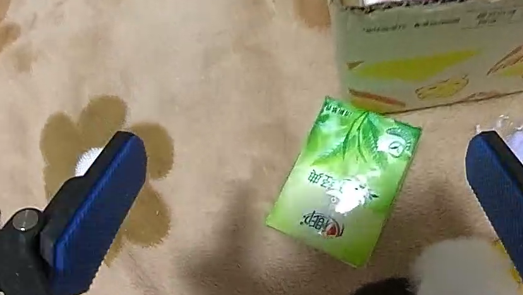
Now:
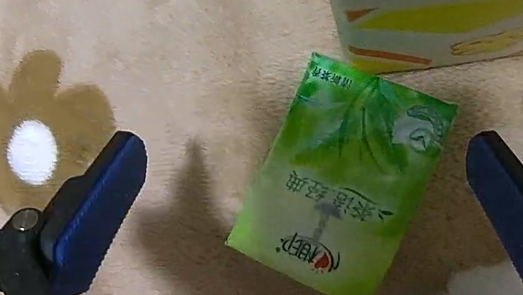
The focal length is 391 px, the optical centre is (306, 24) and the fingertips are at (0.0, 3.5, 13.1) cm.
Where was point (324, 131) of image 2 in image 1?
[333, 143]
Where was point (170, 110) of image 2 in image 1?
[220, 141]
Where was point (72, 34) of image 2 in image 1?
[136, 85]
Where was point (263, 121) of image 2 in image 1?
[290, 146]
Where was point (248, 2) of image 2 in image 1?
[279, 66]
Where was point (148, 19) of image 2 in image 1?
[202, 76]
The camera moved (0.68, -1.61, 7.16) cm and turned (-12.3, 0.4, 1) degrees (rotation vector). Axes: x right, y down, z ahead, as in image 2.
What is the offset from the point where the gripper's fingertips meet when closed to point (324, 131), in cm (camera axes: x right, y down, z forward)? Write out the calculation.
Match in image 1: (333, 143)
Lens distortion: small
Corrected for the turn = (333, 143) rotated by (12.3, -0.4, -1) degrees = (330, 55)
Shift in y = 55 - 131 = -76 px
Pixels from centre = 55 - 24 = 31 px
Depth = (focal length × move down - pixels from centre × move ahead) / shift = (391 × (-1.61) - 31 × 7.16) / (-76) = (-629.51 - 221.96) / (-76) = -851.47 / (-76) = 11.2 cm
Right of the camera = (x - centre x) × depth / focal length = (324 - 306) × 11.2 / 391 = 0.5 cm
Down from the camera = (y - centre y) × depth / focal length = (131 - 24) × 11.2 / 391 = 3.1 cm
Offset = (right, down, depth) - fingertips = (0.5, 3.1, 11.2) - (0.0, 3.5, 13.1) = (0.5, -0.4, -1.9) cm
Is that point where the fingertips would close? yes
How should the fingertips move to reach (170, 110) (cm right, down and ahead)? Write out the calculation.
Match in image 1: (220, 141)
Lens distortion: small
Corrected for the turn = (220, 141) rotated by (12.3, -0.4, -1) degrees = (222, 55)
Shift in y = 55 - 110 = -55 px
Pixels from centre = 55 - 24 = 31 px
Depth = (focal length × move down - pixels from centre × move ahead) / shift = (391 × (-1.61) - 31 × 7.16) / (-55) = (-629.51 - 221.96) / (-55) = -851.47 / (-55) = 15.5 cm
Right of the camera ≈ -5.7 cm
Down from the camera ≈ 3.6 cm
Offset = (right, down, depth) - fingertips = (-5.7, 3.6, 15.5) - (0.0, 3.5, 13.1) = (-5.7, 0.1, 2.4) cm
Is that point where the fingertips would close? no
